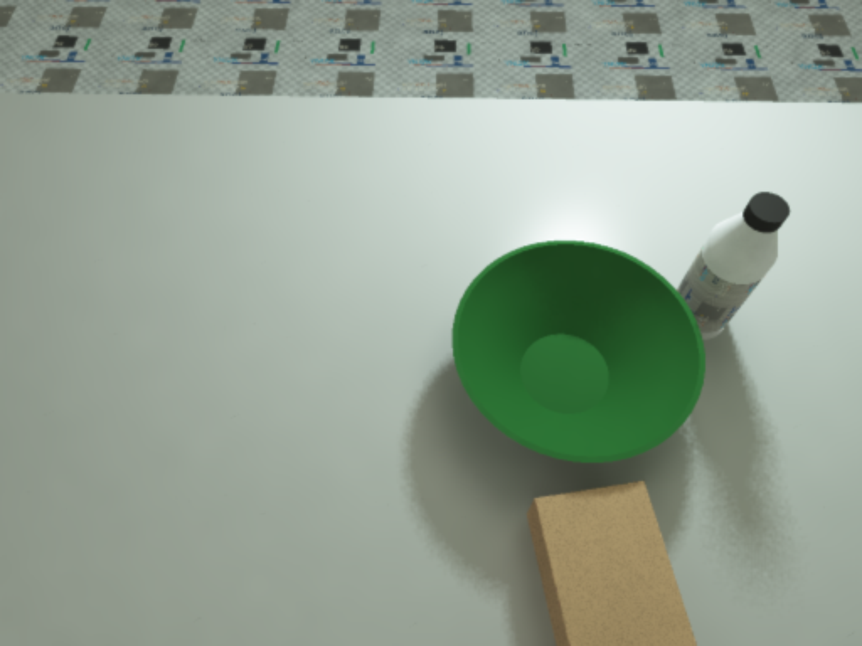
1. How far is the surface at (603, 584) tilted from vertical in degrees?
90
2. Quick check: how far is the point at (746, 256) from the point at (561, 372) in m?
0.184
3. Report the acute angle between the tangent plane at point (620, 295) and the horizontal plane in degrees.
46
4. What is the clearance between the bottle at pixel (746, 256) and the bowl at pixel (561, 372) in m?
0.017
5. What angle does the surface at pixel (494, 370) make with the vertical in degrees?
46
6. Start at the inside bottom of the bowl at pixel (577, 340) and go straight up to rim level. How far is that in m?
0.062
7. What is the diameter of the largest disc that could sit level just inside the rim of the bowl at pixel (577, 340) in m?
0.201
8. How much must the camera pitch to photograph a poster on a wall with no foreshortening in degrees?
60
